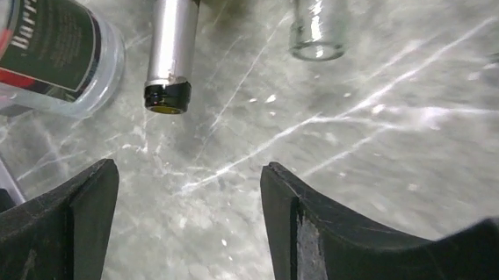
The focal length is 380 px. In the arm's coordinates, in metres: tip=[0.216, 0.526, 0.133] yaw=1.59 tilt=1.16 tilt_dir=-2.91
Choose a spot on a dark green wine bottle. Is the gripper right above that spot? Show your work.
Dark green wine bottle: at (174, 20)
Where the gripper would land: (271, 191)
Error right in the picture ≈ -0.040 m
Error up in the picture ≈ 0.101 m
Picture right, in the arm's axes = (cos(yaw), sin(yaw)) = (cos(1.59), sin(1.59)) = (-0.019, 1.000)
Picture up, in the arm's axes = (-sin(yaw), cos(yaw)) = (-1.000, -0.019)
Move = error right × picture right + error up × picture up = -0.040 × (-0.019, 1.000) + 0.101 × (-1.000, -0.019) = (-0.100, -0.042) m
Goal = tip + move = (0.216, 0.526) + (-0.100, -0.042) = (0.116, 0.484) m
Distance to move = √((-0.100)² + (-0.042)²) = 0.108 m
Lined up (within 0.02 m)? 0.108 ≥ 0.02, so no
